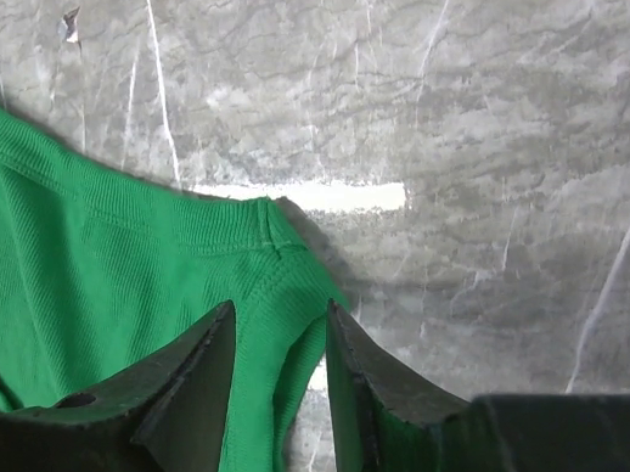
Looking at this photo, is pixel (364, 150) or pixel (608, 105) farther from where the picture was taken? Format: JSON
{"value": "pixel (364, 150)"}
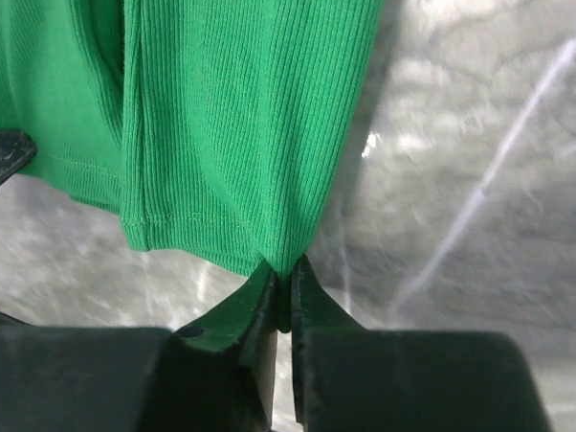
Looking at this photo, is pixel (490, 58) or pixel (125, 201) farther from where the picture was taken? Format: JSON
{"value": "pixel (125, 201)"}
